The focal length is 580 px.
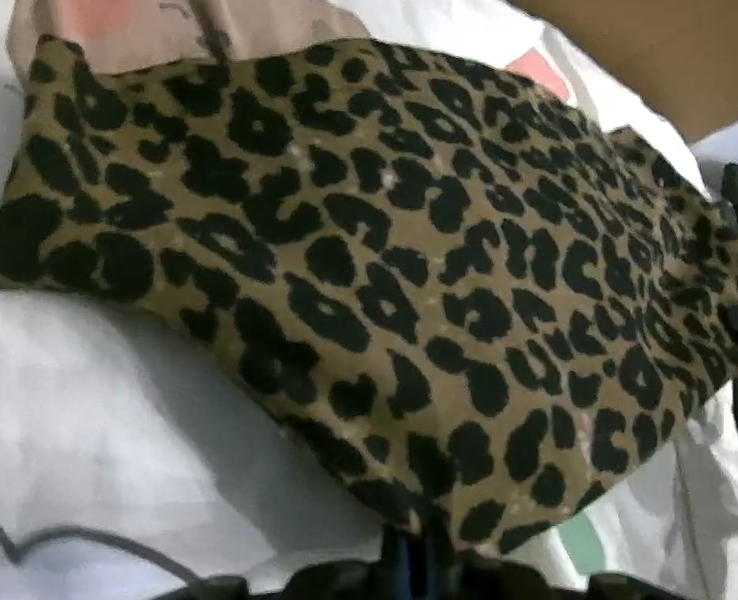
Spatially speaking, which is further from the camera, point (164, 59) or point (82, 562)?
point (164, 59)

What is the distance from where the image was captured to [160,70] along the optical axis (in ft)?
0.637

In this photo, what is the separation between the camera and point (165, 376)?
6.60 inches

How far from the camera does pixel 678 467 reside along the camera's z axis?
0.926 ft

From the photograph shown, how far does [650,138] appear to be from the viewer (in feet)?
1.317

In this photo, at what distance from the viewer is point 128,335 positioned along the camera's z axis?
166mm

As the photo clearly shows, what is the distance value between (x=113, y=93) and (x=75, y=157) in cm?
3.5

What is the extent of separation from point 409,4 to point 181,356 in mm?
263

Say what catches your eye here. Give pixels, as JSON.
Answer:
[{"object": "leopard-print garment", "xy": [385, 290]}]

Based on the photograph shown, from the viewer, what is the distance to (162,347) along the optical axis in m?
0.171

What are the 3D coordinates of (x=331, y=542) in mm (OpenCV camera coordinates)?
(-13, 76, 170)

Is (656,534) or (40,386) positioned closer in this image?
(40,386)

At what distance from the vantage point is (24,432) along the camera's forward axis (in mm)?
138

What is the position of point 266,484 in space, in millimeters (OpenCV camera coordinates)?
(-32, 56, 169)

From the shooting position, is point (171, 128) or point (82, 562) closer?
point (82, 562)

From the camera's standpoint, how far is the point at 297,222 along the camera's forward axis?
7.20 inches

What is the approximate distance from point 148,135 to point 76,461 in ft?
0.348

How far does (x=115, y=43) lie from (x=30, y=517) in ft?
0.573
